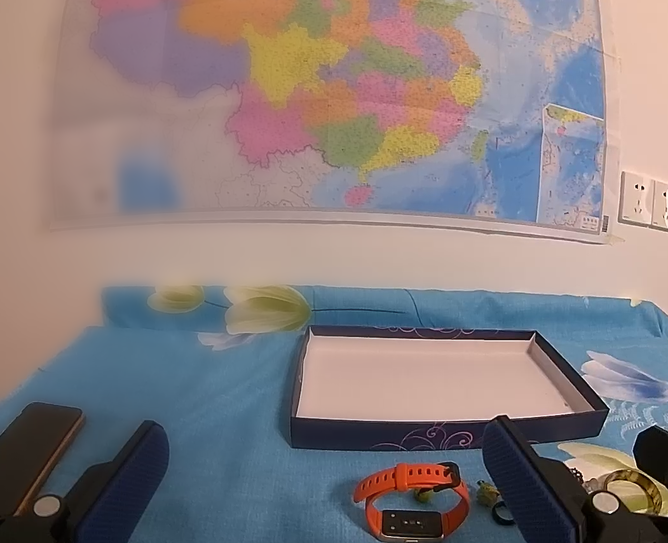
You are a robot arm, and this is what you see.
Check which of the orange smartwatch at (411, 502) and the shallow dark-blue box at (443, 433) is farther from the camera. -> The shallow dark-blue box
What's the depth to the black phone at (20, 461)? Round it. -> 8 inches
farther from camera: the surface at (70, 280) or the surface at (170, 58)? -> The surface at (70, 280)
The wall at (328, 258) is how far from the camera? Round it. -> 22 inches
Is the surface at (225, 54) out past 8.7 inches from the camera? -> Yes
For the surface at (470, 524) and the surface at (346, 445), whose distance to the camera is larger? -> The surface at (346, 445)
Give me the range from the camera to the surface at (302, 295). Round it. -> 22 inches
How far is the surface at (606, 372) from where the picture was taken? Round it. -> 16 inches
